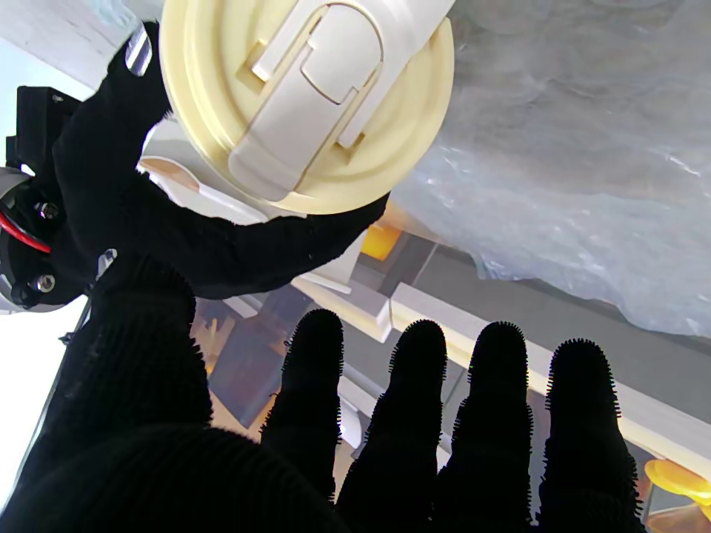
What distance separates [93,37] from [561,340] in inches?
24.24

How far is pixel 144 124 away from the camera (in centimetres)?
15.9

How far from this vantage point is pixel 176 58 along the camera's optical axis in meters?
0.117

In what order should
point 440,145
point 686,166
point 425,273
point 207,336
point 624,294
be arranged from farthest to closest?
1. point 207,336
2. point 425,273
3. point 624,294
4. point 440,145
5. point 686,166

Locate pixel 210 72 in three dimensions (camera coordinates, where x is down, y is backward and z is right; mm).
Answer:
(-53, -116, -40)

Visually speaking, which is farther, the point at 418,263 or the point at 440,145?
the point at 418,263

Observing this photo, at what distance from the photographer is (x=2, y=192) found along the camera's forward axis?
198 millimetres

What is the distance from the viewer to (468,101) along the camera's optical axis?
0.196 meters

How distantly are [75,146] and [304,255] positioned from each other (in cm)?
9.4

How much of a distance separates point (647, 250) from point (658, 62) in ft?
0.585

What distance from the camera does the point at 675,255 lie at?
0.243 metres

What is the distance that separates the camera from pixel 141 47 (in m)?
0.142

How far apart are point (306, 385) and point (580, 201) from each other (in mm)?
205

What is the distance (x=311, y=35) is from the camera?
4.37 inches

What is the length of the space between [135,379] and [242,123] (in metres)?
0.084

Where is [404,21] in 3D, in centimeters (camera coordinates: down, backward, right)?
(-6.6, -11.1, 1.3)

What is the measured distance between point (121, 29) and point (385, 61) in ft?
1.140

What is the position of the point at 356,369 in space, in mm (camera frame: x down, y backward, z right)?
(162, -628, 3)

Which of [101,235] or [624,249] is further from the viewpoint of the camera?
[624,249]

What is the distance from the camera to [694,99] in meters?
0.126

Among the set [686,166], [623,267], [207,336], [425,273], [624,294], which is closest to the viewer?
[686,166]

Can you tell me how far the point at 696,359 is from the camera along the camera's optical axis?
0.398 metres

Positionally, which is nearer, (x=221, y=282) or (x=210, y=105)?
(x=210, y=105)
